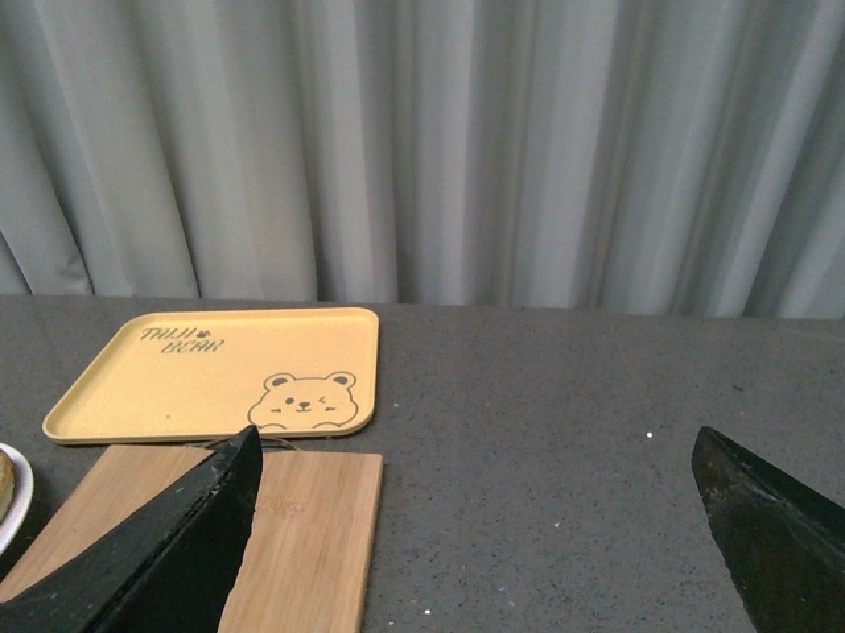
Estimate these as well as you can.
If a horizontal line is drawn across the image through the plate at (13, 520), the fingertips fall above it.
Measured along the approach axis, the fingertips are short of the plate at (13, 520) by 180mm.
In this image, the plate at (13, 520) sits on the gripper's left.
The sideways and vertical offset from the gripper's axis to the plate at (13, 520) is 307mm to the left and 246mm down.
